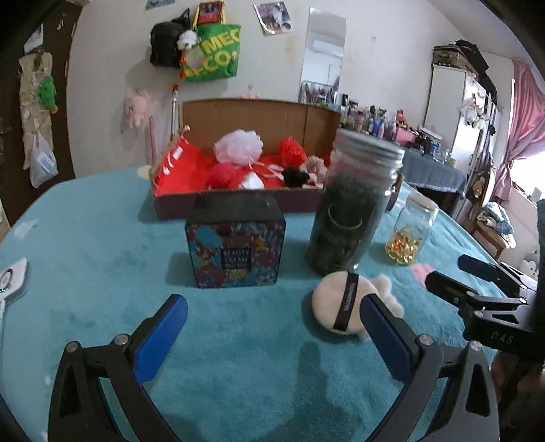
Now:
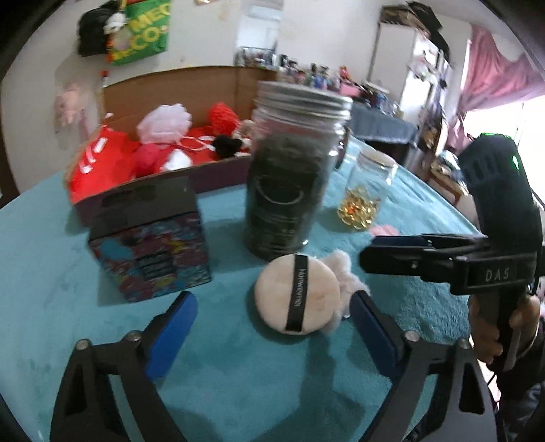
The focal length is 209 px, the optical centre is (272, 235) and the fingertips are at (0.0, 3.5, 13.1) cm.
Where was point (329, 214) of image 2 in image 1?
[378, 249]
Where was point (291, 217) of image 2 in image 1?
[350, 240]
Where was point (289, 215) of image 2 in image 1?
[348, 238]
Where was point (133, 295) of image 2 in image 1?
[205, 281]
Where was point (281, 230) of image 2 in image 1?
[341, 250]
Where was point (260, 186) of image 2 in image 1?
[329, 211]
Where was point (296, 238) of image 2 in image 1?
[350, 260]
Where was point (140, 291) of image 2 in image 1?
[213, 278]
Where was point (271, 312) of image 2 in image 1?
[323, 312]
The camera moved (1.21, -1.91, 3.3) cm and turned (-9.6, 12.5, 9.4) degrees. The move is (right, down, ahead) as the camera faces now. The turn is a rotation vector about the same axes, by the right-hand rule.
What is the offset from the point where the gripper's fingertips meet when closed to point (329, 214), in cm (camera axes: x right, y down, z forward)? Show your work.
In image 1: (378, 249)
Lens distortion: small
Without the rotation = (378, 249) rotated by (9.6, -12.5, -9.4) degrees = (324, 201)
Disparity in y = 201 − 214 = -13 px
Pixels from centre = 201 − 235 = -34 px
Depth = (focal length × move down − pixels from centre × move ahead) ÷ disparity = (209 × (-1.91) − (-34) × 3.3) ÷ (-13) = (-399.19 − (-112.2)) ÷ (-13) = -286.99 ÷ (-13) = 22.1 cm
Right of the camera ≈ 6.2 cm
Down from the camera ≈ -2.4 cm
Offset = (right, down, depth) − fingertips = (6.2, -2.4, 22.1) − (0.0, 3.5, 13.1) = (6.2, -5.9, 9.0) cm
Would closing now pinch that exact spot? no
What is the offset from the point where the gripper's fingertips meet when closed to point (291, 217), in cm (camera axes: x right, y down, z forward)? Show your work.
In image 1: (350, 240)
Lens distortion: small
Without the rotation = (350, 240) rotated by (9.6, -12.5, -9.4) degrees = (299, 197)
Disparity in y = 197 − 217 = -20 px
Pixels from centre = 197 − 235 = -38 px
Depth = (focal length × move down − pixels from centre × move ahead) ÷ disparity = (209 × (-1.91) − (-38) × 3.3) ÷ (-20) = (-399.19 − (-125.4)) ÷ (-20) = -273.79 ÷ (-20) = 13.7 cm
Right of the camera = (x − centre x) × depth ÷ focal length = (291 − 272) × 13.7 ÷ 209 = 1.2 cm
Down from the camera = (y − centre y) × depth ÷ focal length = (217 − 235) × 13.7 ÷ 209 = -1.2 cm
Offset = (right, down, depth) − fingertips = (1.2, -1.2, 13.7) − (0.0, 3.5, 13.1) = (1.2, -4.7, 0.6) cm
Would closing now pinch that exact spot? no
